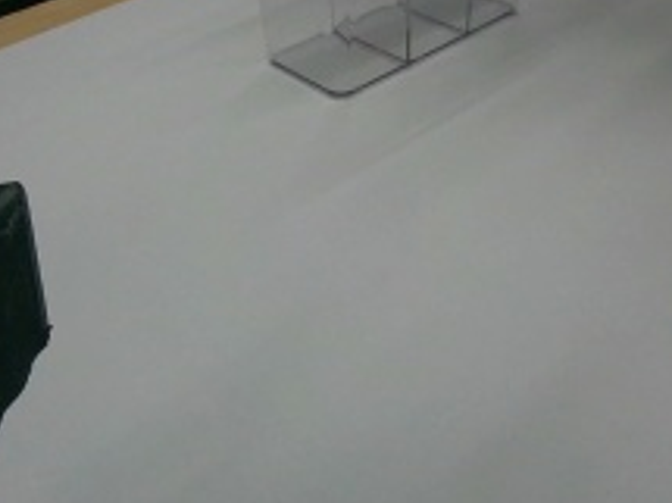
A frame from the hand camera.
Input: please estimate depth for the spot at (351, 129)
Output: 292 mm.
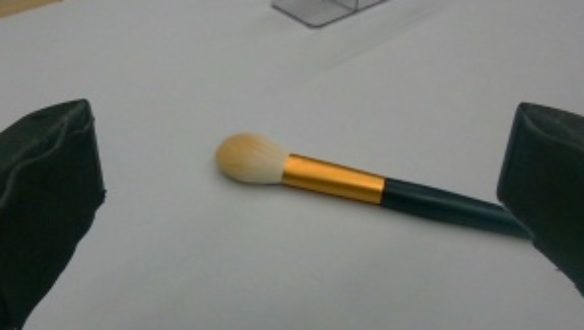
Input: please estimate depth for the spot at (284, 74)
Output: 279 mm.
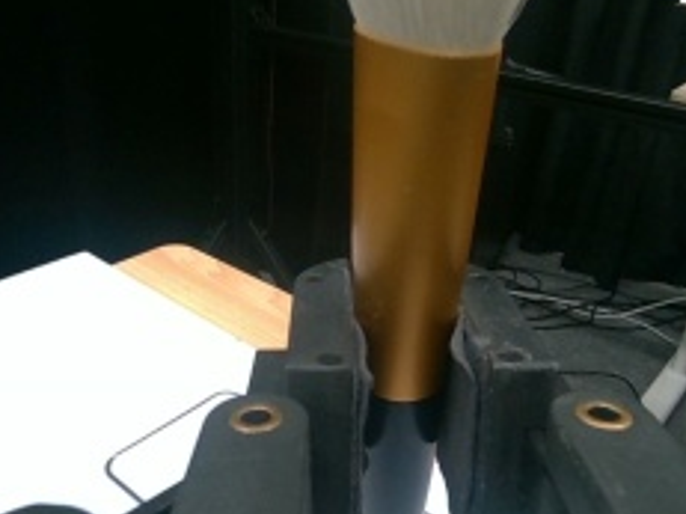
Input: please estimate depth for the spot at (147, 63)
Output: 1294 mm.
